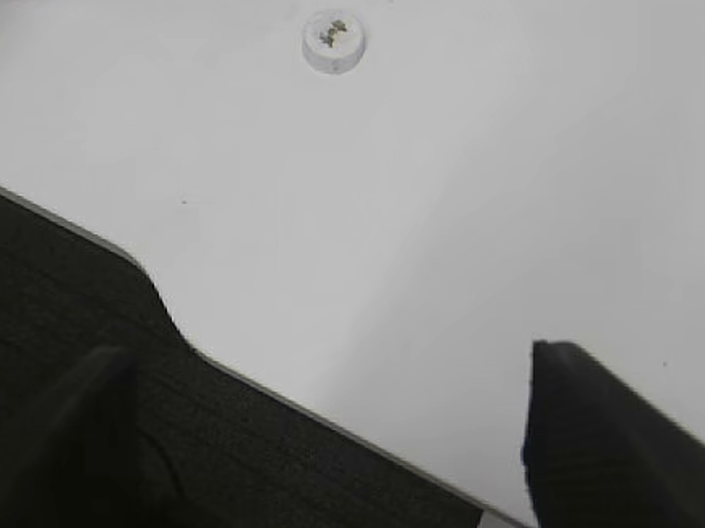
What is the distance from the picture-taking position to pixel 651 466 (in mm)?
85

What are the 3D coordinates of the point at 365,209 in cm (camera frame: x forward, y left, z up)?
(35.7, -0.6, 2.5)

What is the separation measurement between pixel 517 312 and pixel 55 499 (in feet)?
0.909

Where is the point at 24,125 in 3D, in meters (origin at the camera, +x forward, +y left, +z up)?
(0.363, 0.152, 0.064)

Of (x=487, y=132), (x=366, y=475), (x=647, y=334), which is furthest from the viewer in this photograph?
(x=366, y=475)

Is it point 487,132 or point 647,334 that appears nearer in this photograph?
point 647,334

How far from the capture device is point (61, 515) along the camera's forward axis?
0.090 m

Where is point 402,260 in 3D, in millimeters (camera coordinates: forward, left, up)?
(350, -22, 1)

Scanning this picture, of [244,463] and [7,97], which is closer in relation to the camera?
[7,97]

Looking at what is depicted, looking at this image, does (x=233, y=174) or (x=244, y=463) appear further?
(x=244, y=463)

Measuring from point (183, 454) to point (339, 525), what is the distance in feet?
0.739

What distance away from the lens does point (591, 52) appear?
39.0 cm

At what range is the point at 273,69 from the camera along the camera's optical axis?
0.379m

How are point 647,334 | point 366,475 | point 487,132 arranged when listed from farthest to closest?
point 366,475, point 487,132, point 647,334

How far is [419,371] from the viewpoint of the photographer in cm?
33.4

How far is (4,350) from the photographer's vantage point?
3.595 feet

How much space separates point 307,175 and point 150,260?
80 millimetres

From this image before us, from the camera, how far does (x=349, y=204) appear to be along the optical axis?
358 mm

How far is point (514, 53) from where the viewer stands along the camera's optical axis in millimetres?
388

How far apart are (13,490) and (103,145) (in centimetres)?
30.4

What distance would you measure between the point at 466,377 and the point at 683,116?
0.555 ft

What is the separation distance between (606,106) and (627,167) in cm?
3.3

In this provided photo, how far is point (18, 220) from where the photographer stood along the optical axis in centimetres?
115.5
